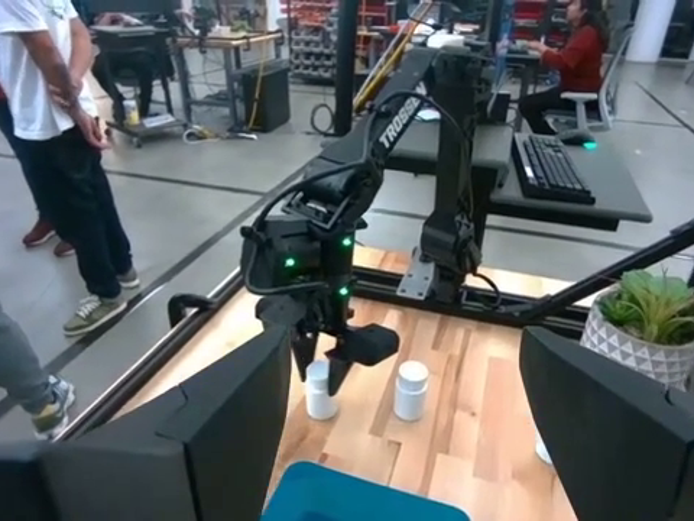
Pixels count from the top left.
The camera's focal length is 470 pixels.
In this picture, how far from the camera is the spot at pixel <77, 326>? It's roughly 2.20 meters from the lens.
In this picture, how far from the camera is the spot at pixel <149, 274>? It's roughly 2.63 meters from the lens.
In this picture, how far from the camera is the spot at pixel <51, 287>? It's roughly 2.52 meters from the lens.
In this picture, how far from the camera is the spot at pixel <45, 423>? It's roughly 1.71 meters from the lens.
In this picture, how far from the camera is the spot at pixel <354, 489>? It's roughly 0.51 meters from the lens.
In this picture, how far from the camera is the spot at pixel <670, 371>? It's roughly 0.55 meters from the lens.
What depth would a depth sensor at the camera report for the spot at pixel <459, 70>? The camera is 0.57 meters from the spot at pixel <459, 70>.
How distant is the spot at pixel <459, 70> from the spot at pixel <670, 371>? About 0.45 meters.
